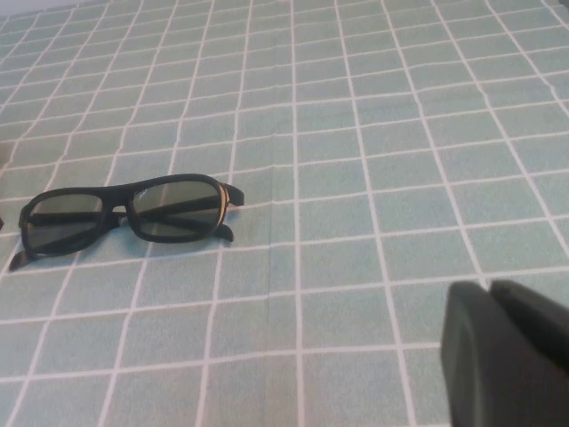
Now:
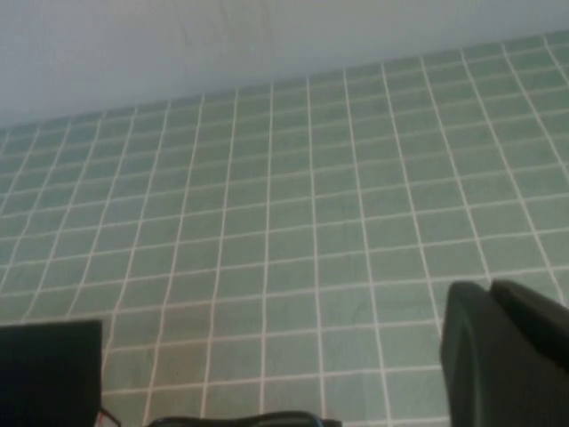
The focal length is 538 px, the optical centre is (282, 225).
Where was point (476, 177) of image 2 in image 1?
[411, 27]
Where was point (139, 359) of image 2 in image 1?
[32, 176]
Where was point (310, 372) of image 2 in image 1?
[221, 171]
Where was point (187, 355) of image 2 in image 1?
[87, 169]
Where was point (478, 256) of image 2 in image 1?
[408, 78]
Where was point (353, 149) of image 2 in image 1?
[290, 18]
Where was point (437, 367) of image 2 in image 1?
[356, 157]
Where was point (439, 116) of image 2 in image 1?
out of view
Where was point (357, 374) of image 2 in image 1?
[271, 169]
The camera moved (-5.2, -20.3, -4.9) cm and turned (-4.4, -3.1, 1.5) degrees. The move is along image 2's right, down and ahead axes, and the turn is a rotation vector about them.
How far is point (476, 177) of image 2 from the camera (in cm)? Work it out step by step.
Match in image 1: (411, 27)
Lens distortion: small
Corrected for the turn = (411, 27) rotated by (4.4, 3.1, -1.5) degrees = (441, -29)
Parallax in y = -29 - 177 = -206 px
Pixels from centre = -29 - 225 = -254 px
Depth = (focal length × move down - pixels from centre × move ahead) / parallax = (538 × (-20.3) - (-254) × (-4.9)) / (-206) = (-10921.4 - 1244.6) / (-206) = -12166 / (-206) = 59.1 cm
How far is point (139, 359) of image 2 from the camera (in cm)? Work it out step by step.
Match in image 1: (32, 176)
Lens distortion: small
Corrected for the turn = (32, 176) rotated by (4.4, 3.1, -1.5) degrees = (63, 142)
Parallax in y = 142 - 359 = -217 px
Pixels from centre = 142 - 225 = -83 px
Depth = (focal length × move down - pixels from centre × move ahead) / parallax = (538 × (-20.3) - (-83) × (-4.9)) / (-217) = (-10921.4 - 406.7) / (-217) = -11328.1 / (-217) = 52.2 cm
